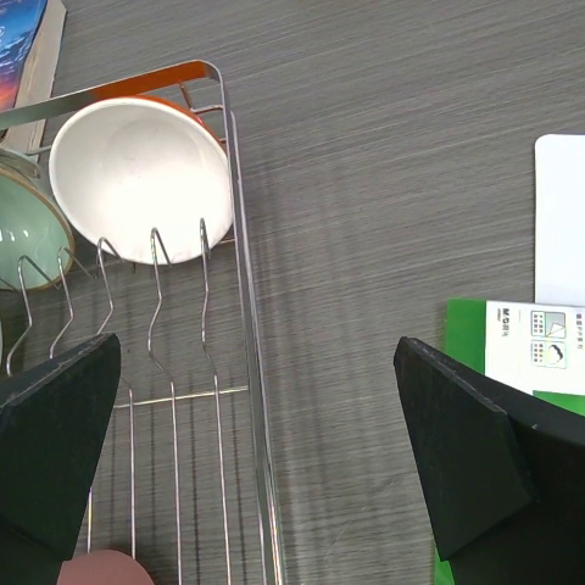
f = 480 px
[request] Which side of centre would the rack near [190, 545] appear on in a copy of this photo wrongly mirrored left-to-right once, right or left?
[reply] Right
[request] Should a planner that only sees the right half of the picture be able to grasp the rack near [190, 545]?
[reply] No
